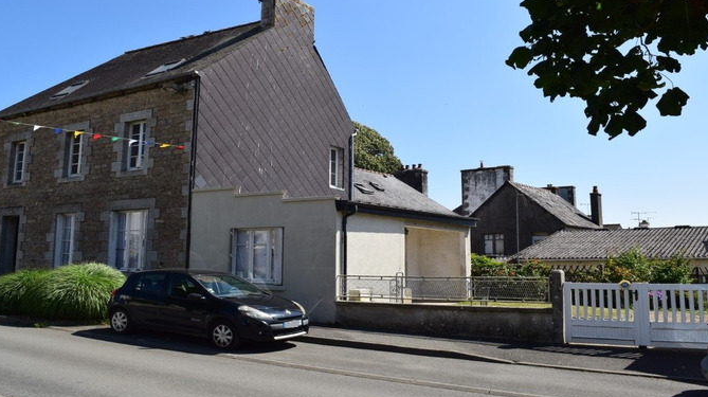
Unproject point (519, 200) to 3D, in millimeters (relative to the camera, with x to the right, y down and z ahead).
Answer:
(9740, 122, 36038)

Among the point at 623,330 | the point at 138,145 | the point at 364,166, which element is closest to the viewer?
the point at 623,330

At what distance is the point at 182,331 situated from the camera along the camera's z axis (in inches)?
428

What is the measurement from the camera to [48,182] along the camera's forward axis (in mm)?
19378

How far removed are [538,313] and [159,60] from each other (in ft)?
49.4

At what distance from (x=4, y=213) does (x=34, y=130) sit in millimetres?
3312

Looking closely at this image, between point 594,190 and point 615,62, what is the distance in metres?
37.0

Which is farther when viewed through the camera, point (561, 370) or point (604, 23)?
point (561, 370)

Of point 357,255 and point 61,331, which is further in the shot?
point 357,255

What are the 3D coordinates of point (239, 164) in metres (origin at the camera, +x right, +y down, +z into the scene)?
(-3.26, -0.97, 17.20)

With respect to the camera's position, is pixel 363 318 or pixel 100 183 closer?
pixel 363 318

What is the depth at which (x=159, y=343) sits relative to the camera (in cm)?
1085

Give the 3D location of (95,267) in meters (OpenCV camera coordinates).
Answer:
(-6.19, 1.65, 14.43)

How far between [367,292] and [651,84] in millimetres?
10544

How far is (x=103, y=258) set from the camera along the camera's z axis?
17.3 metres

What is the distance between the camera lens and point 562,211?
37.1 m

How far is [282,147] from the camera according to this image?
18751mm

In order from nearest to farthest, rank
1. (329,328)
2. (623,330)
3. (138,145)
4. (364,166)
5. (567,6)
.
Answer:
(567,6) < (623,330) < (329,328) < (138,145) < (364,166)

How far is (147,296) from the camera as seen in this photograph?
1140cm

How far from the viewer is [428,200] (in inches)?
892

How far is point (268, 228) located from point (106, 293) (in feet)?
12.8

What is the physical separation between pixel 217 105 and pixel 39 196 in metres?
7.47

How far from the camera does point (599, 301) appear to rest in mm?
10774
